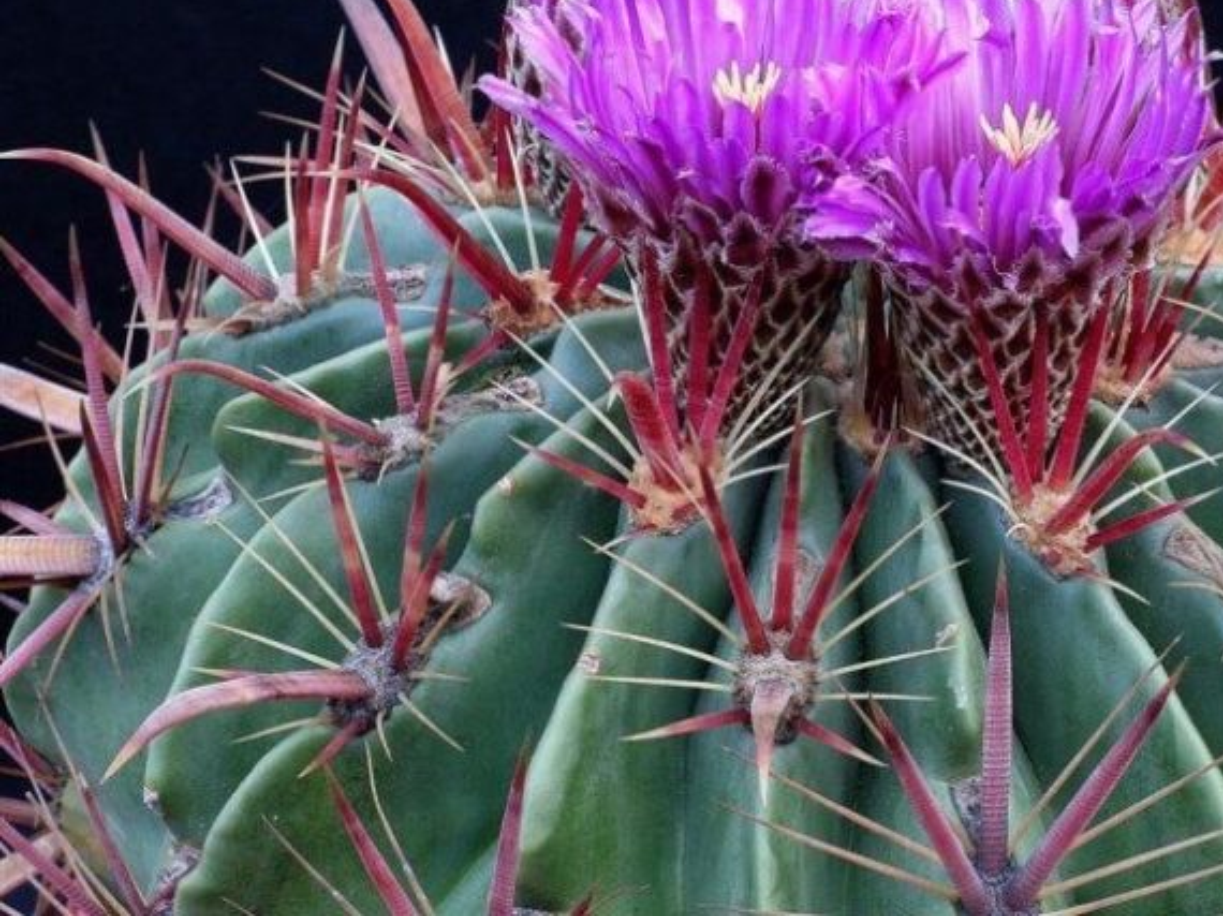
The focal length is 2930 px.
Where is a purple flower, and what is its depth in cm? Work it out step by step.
Pixel: (717, 82)
Endpoints: (498, 104), (932, 56)
Apparent size = sqrt((932 - 498)^2 + (104 - 56)^2) = 437 px
Actual size: about 4.1 cm
Distance from the camera = focal length * actual size / apparent size = 2930 * 4.1 / 437 = 27.5 cm
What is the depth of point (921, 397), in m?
0.296
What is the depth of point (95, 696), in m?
0.320
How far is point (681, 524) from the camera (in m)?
0.281
